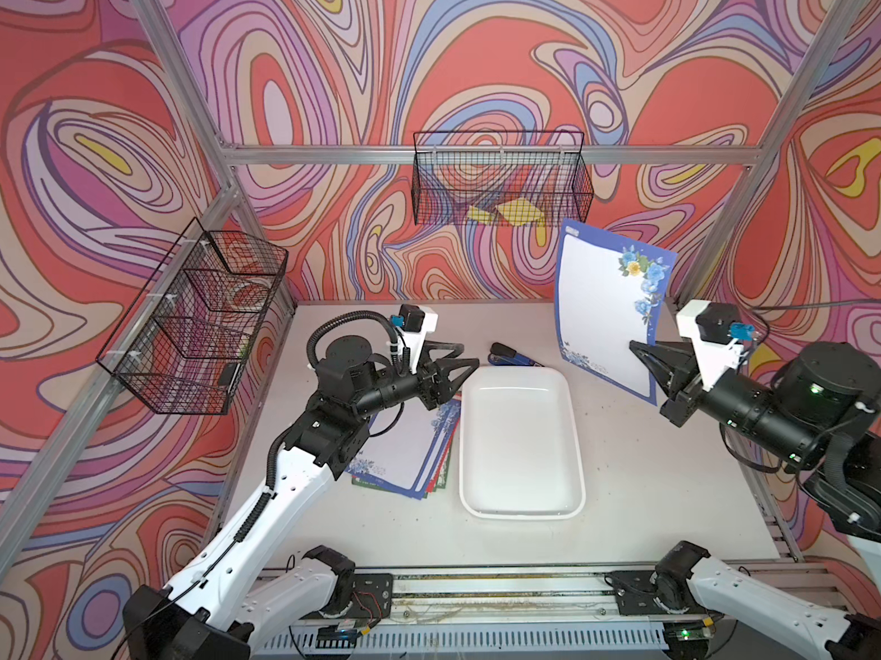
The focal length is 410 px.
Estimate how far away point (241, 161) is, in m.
0.920
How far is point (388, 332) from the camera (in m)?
0.543
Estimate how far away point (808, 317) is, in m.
0.806
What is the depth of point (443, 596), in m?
0.762
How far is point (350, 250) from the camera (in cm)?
113.3
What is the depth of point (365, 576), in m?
0.763
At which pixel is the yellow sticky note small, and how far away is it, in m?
(485, 218), 0.851 m
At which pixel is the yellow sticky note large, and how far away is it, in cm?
(519, 212), 92.5 cm
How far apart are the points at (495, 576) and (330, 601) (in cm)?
30.1
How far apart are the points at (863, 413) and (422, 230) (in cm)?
94.2
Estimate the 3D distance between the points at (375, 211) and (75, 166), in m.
0.566
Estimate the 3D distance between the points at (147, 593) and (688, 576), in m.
0.700
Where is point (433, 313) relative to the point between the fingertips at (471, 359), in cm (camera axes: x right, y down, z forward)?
-5.3, -6.7, -7.9
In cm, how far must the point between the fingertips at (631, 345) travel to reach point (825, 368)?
20.1
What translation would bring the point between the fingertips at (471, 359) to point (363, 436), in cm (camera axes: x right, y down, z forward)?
-14.3, 9.8, -10.6
